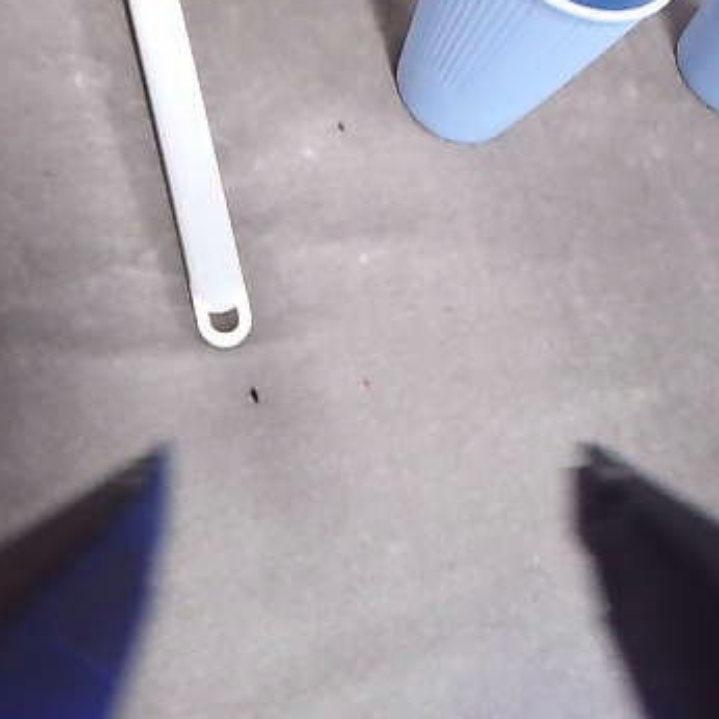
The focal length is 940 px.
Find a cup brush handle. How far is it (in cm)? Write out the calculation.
Position in the image: (221, 306)
Edges: (158, 142), (208, 130)
Apparent span = sqrt((208 - 158)^2 + (142 - 130)^2) = 51 px
Actual span ≈ 1.9 cm
Distance = focal length * actual span / apparent span = 940 * 1.9 / 51 = 35.0 cm
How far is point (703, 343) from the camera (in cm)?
40.9
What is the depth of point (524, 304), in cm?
38.7
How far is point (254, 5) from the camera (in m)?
0.399
